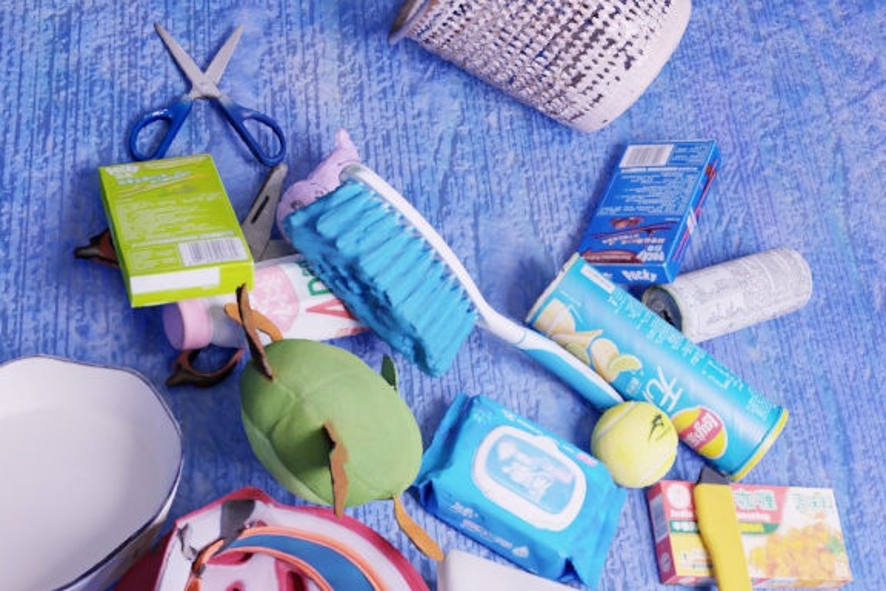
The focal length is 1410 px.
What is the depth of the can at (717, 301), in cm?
118.4
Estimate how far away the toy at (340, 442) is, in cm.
91.6
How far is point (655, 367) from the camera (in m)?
1.077
